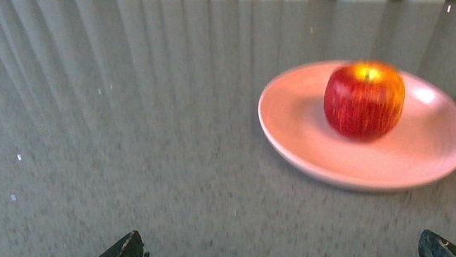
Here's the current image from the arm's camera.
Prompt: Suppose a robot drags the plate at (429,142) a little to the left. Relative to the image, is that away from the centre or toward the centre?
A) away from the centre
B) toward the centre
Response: B

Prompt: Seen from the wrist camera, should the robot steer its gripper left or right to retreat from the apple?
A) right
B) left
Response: B

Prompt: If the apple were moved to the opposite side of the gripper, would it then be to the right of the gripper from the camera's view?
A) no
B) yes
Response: A

